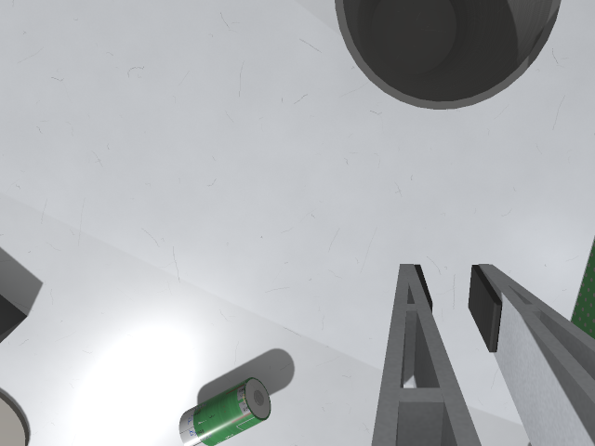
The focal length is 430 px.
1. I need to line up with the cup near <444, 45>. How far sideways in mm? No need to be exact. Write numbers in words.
Right by twenty-six millimetres.
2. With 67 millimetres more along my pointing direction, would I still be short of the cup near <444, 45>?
Yep.
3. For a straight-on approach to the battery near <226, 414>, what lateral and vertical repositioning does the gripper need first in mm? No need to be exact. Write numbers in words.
Left by one hundred twenty-one millimetres, down by one hundred seventy-four millimetres.
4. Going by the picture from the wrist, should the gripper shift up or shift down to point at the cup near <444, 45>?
Up.
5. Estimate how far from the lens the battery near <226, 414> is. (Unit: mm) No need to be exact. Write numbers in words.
Three hundred twelve millimetres.
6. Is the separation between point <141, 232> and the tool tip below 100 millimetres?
Nope.
